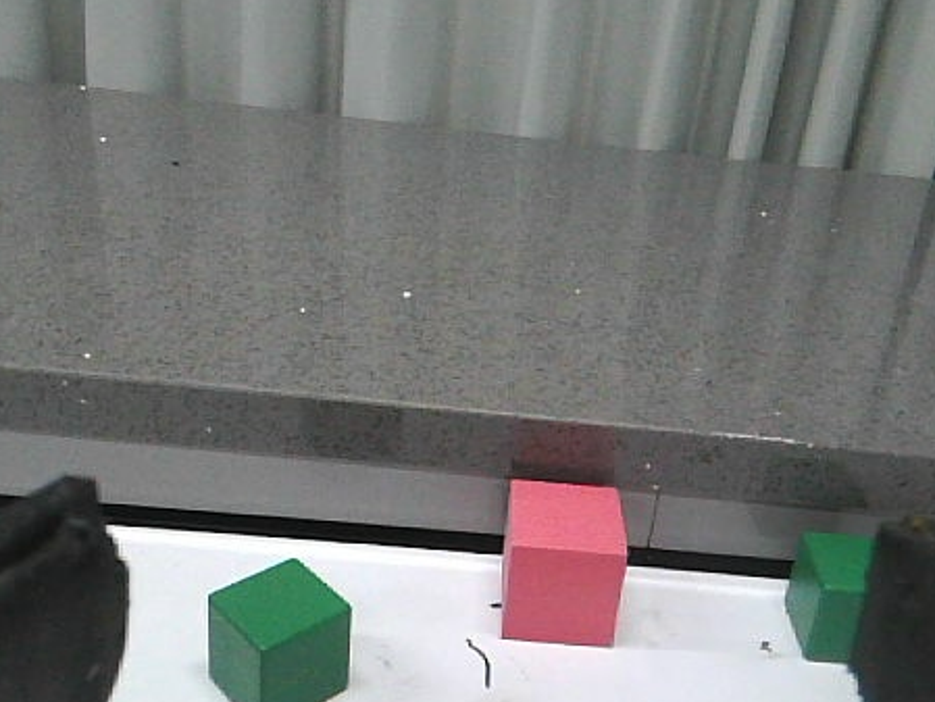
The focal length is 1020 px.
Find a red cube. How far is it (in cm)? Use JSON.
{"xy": [563, 575], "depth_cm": 51.5}
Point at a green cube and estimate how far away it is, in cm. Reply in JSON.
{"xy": [280, 623], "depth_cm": 45.8}
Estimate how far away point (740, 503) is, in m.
0.58
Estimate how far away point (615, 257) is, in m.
0.80
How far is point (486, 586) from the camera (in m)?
0.57
